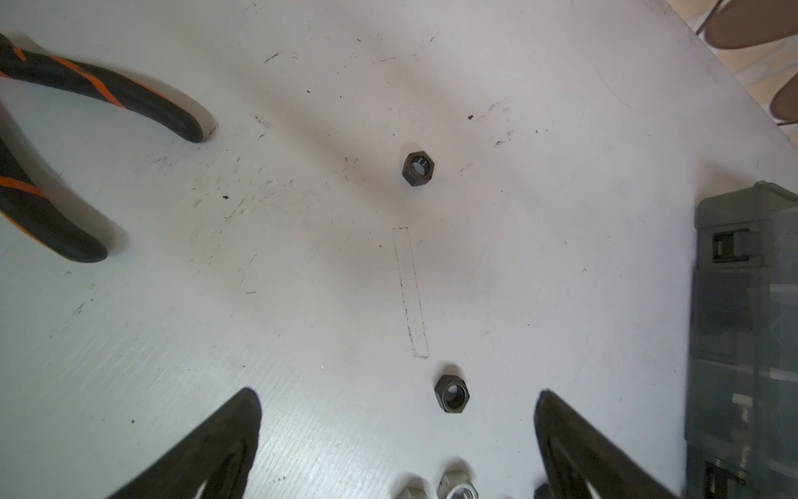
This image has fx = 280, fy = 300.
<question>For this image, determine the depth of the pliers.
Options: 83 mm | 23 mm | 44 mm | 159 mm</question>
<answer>159 mm</answer>
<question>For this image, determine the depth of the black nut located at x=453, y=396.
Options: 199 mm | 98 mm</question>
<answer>199 mm</answer>
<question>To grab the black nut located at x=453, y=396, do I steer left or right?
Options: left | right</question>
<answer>right</answer>
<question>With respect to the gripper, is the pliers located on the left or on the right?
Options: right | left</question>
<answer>left</answer>
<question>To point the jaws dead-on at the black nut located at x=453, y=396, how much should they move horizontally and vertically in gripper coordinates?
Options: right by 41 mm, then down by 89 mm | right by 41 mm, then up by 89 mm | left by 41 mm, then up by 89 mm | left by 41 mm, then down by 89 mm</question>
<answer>right by 41 mm, then down by 89 mm</answer>
